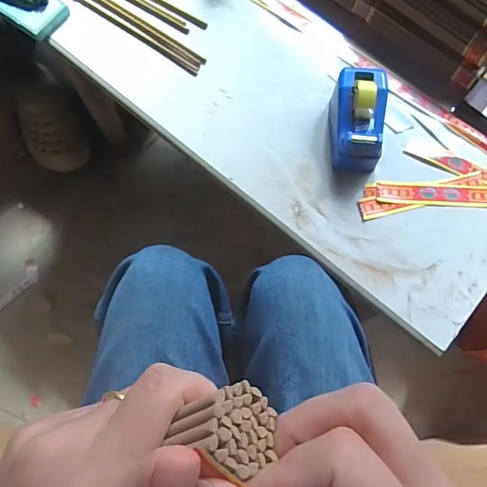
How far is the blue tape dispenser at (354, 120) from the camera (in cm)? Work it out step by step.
Opposite edges: (362, 68), (350, 172)
Actual span ≈ 11.6 cm
Span in pixels = √((362 − 350)² + (172 − 68)²) = 105 px
Focal length ≈ 410 px
Distance from the camera = focal length × actual span ÷ span in pixels = 410 × 11.6 ÷ 105 = 45.3 cm
